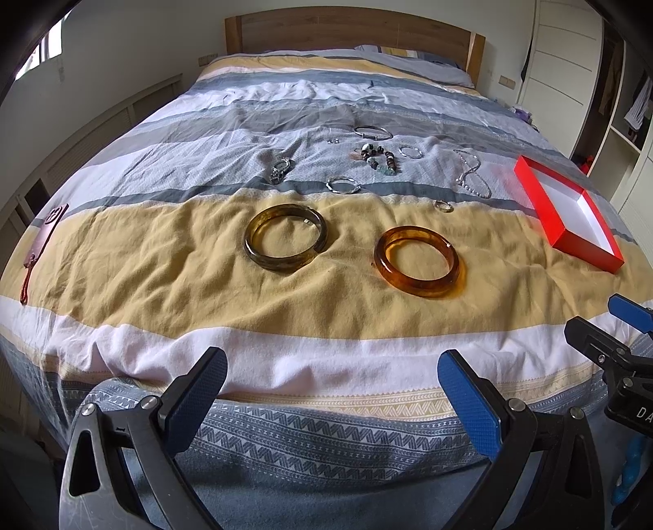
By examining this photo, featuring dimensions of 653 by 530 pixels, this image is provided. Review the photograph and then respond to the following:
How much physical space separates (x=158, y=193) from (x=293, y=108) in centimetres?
37.9

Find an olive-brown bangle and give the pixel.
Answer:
[285, 243]

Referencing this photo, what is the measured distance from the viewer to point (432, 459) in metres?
0.105

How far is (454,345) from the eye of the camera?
0.164 metres

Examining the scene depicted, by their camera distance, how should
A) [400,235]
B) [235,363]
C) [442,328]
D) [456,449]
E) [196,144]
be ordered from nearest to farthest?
1. [456,449]
2. [235,363]
3. [442,328]
4. [400,235]
5. [196,144]

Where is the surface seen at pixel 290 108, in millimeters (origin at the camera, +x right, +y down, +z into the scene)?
(-96, -392, 481)

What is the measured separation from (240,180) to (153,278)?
0.160 m

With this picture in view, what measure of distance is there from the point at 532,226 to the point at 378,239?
0.803ft

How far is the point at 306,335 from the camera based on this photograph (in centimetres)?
16.8

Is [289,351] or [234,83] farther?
[234,83]

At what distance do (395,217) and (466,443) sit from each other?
8.37 inches

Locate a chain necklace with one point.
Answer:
(471, 173)

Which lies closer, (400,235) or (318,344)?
(318,344)

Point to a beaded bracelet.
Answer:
(377, 156)

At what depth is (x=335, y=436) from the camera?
0.112 meters

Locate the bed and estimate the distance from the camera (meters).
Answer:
(163,265), 0.203 meters

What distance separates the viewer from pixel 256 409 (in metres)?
0.122

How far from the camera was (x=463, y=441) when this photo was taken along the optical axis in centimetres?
10.6

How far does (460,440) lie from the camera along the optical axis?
10.6cm

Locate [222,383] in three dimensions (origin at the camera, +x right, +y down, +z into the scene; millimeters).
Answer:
(-48, 46, 95)

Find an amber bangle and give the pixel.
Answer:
(420,261)

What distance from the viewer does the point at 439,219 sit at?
0.809ft

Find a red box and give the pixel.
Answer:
(547, 220)
